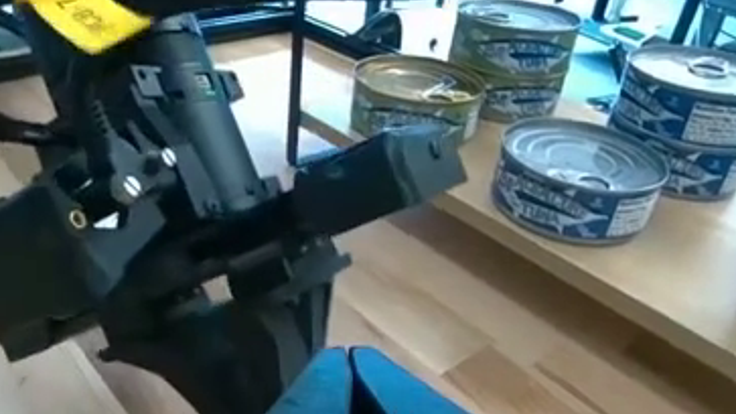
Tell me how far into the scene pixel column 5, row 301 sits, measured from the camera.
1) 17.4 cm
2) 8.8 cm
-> 1)
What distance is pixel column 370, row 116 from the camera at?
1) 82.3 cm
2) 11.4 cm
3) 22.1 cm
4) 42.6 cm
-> 4)
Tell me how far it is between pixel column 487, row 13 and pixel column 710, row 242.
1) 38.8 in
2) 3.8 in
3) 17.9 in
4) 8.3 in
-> 4)
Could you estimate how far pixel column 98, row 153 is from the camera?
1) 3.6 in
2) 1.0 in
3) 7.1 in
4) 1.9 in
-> 3)
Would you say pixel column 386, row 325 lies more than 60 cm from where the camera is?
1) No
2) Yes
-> 1)
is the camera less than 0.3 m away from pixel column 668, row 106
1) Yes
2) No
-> 2)
